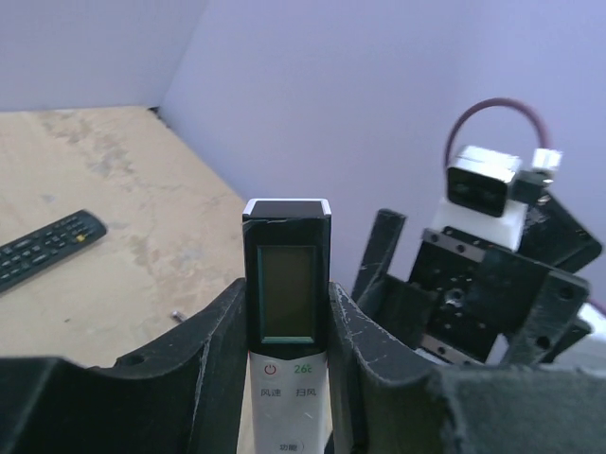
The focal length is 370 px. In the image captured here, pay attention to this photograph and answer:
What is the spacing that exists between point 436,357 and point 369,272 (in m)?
0.084

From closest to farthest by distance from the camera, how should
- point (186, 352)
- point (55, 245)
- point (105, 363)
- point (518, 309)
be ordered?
point (186, 352) → point (518, 309) → point (105, 363) → point (55, 245)

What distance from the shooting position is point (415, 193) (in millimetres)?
694

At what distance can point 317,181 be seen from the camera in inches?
30.15

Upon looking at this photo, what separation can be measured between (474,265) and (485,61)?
465 millimetres

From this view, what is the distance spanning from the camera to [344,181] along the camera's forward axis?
743mm

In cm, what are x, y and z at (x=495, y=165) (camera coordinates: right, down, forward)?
(12.2, -4.3, 24.0)

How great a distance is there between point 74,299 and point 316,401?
0.417 metres

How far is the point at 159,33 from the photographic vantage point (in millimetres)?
704

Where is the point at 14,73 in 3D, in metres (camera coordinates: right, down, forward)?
(-0.440, -0.234, 0.546)

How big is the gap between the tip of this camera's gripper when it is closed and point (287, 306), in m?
0.019

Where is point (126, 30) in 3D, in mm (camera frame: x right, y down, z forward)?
(-322, -352, 643)

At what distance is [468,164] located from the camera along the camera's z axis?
0.247m

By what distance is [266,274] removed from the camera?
0.126 m

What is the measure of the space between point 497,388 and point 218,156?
86.4cm

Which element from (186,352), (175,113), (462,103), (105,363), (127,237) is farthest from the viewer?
(175,113)

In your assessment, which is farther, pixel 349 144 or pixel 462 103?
pixel 349 144

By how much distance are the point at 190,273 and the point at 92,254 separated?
13.9cm

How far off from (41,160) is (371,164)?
0.549 m

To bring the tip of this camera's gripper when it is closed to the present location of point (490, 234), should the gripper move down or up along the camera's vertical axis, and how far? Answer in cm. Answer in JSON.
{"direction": "up", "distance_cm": 2.1}

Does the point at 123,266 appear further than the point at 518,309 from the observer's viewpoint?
Yes

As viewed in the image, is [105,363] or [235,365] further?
[105,363]

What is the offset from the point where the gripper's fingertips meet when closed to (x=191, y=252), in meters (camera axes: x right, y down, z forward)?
(-0.185, 0.012, 0.460)

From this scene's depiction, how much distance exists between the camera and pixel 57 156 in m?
0.573

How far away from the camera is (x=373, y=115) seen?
681mm

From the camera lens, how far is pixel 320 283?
12.7 centimetres

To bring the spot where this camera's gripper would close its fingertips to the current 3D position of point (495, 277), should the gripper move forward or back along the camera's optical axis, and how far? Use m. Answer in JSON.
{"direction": "forward", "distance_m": 0.099}
